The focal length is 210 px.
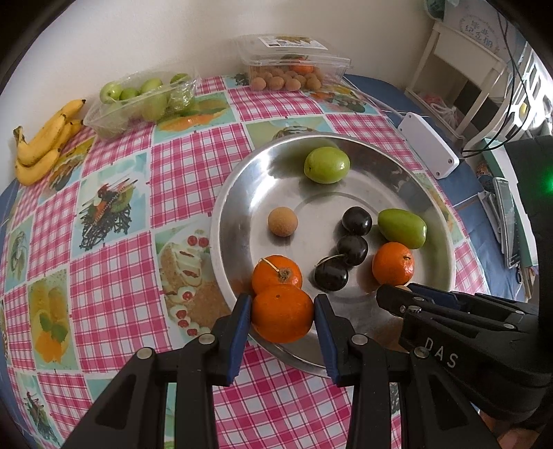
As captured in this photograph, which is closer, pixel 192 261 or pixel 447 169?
pixel 192 261

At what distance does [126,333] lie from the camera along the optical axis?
0.454 ft

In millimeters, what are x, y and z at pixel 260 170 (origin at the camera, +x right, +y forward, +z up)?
(-19, 191, 68)

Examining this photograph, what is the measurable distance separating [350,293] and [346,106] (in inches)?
11.64

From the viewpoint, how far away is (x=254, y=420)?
0.124 meters

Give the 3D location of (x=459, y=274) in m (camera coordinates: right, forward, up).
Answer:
(0.223, 0.192, -0.039)

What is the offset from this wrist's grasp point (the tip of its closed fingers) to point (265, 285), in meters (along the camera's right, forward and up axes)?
(-0.010, 0.013, 0.006)

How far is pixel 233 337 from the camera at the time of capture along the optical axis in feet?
0.254

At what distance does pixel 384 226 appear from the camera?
183 mm

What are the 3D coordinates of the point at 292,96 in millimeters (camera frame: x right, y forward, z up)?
(20, 288, 240)

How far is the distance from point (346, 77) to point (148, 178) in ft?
1.511

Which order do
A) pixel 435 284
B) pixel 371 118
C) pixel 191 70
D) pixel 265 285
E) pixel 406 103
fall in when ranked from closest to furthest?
pixel 265 285 → pixel 435 284 → pixel 191 70 → pixel 371 118 → pixel 406 103

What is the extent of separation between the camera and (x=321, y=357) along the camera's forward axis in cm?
13.1

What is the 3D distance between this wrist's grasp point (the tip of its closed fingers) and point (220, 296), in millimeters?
59

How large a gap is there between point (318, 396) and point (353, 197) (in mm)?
196

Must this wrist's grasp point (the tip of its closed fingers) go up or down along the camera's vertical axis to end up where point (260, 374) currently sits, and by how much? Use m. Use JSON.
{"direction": "down", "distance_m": 0.067}

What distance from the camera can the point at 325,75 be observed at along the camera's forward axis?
273mm

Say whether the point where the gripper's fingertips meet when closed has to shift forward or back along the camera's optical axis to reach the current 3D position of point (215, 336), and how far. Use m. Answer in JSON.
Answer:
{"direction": "back", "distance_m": 0.054}

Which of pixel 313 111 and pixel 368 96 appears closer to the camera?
pixel 313 111

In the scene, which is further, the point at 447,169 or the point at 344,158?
the point at 447,169

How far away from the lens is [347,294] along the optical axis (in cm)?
17.4

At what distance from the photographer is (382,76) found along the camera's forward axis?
391 millimetres

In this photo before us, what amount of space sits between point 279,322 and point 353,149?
0.200 meters

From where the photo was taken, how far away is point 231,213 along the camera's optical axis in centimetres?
16.7

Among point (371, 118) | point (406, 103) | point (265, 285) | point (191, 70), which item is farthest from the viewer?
point (406, 103)

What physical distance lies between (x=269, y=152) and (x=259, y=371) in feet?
0.628

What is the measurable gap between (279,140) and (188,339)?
198mm
